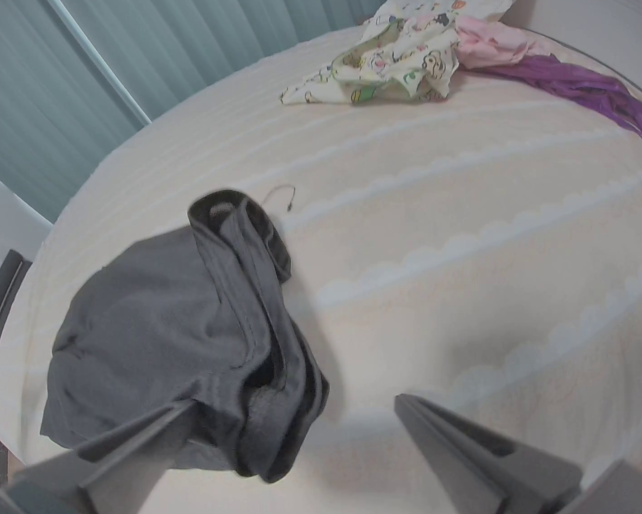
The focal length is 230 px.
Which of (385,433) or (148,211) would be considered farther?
(148,211)

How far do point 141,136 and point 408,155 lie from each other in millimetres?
1167

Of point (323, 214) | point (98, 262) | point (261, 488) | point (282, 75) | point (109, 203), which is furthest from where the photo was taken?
point (282, 75)

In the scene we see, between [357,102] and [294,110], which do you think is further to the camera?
[294,110]

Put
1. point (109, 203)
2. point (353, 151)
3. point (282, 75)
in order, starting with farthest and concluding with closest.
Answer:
point (282, 75), point (109, 203), point (353, 151)

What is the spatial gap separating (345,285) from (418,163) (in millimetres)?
130

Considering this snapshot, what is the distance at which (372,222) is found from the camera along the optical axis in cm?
16.9

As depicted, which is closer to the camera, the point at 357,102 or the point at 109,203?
the point at 357,102

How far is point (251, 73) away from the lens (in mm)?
718

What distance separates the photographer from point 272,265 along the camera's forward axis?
5.51 inches

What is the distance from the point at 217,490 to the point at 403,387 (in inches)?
4.68

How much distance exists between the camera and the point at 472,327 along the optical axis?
0.111 meters

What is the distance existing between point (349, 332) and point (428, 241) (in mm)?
78

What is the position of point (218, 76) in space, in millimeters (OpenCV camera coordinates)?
(-574, -1107, 1149)

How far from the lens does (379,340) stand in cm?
12.1

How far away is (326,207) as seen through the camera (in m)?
0.190

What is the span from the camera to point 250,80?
24.93 inches

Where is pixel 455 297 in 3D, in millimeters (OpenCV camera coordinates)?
(76, 21, 123)

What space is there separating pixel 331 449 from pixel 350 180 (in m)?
0.194

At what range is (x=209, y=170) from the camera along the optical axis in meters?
0.297

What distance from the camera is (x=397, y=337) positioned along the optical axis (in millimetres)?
119

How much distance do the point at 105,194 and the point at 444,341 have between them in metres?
0.780

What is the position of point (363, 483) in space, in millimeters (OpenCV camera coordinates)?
(24, 103, 79)
